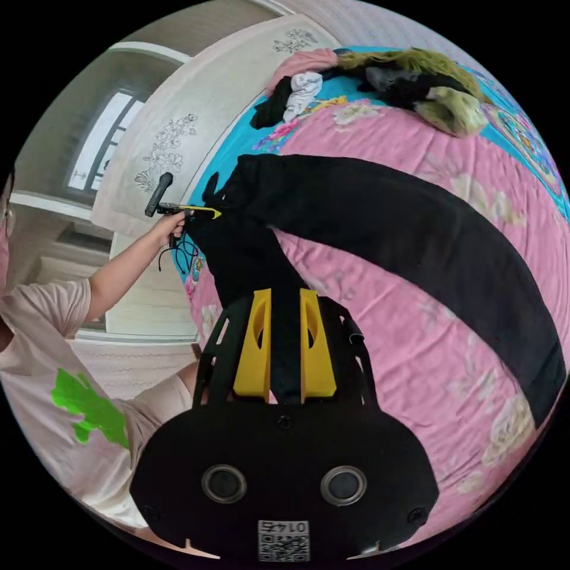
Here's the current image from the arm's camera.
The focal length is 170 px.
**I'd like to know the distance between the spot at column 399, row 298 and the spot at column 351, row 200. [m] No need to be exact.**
Roughly 0.19 m.

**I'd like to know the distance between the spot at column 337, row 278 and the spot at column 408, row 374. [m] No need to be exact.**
Roughly 0.20 m.

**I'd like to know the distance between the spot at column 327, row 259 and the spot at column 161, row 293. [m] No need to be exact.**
Roughly 1.54 m.

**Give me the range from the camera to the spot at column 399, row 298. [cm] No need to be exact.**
Roughly 22 cm.

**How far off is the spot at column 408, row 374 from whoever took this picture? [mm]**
189 mm or so.

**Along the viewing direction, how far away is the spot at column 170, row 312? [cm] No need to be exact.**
145 cm or so.

